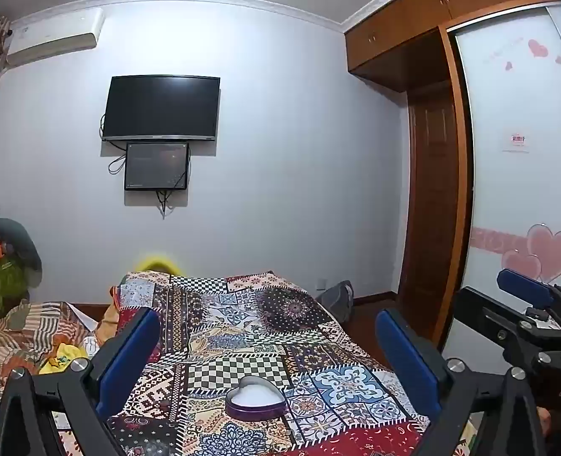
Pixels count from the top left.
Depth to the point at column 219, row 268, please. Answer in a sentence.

Seen from the camera, the point at column 219, row 268 lies at a depth of 67.2 inches.

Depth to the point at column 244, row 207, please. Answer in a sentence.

Seen from the camera, the point at column 244, row 207 lies at a depth of 67.5 inches.

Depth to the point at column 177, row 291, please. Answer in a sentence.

Seen from the camera, the point at column 177, row 291 lies at a depth of 34.5 inches.

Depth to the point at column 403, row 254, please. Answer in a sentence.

Seen from the camera, the point at column 403, row 254 lies at a depth of 87.5 inches.

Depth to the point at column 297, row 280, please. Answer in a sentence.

Seen from the camera, the point at column 297, row 280 lies at a depth of 76.7 inches.

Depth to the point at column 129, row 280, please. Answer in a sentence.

Seen from the camera, the point at column 129, row 280 lies at a depth of 32.0 inches.

